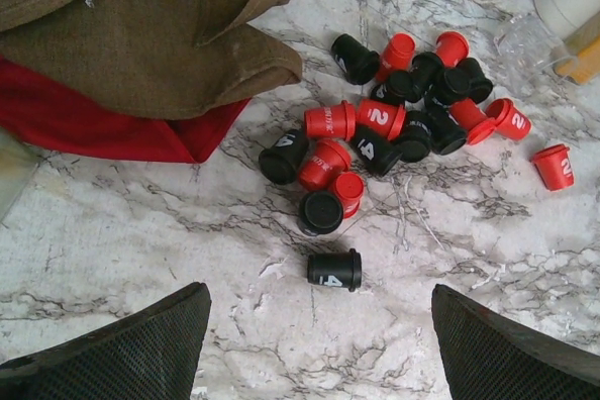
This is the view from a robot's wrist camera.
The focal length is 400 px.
Q: The red cloth at (47, 115): left or right of the hand?
A: left
Q: can u tell if the brown cloth at (163, 60) is left or right of gripper
A: left
Q: Tell me the along-axis distance from the gripper's tips to the red cloth at (47, 115). I need it in cm.
A: 17.6
